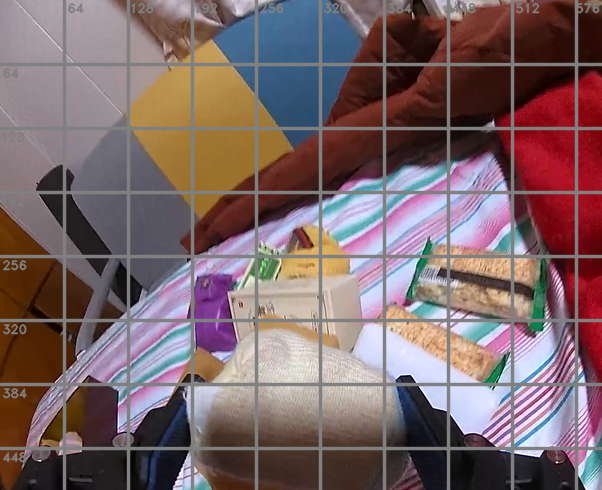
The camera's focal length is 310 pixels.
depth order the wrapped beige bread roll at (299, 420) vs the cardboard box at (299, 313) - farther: The cardboard box.
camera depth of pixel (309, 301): 7.9 inches.
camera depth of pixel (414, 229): 11.3 inches.
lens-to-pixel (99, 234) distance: 38.5 inches.
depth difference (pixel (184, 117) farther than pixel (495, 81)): 24.6 inches.
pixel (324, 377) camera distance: 3.5 inches.
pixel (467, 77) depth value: 9.3 inches.
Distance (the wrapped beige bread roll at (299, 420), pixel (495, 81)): 12.6 inches.
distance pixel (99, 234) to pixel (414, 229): 43.6 inches.
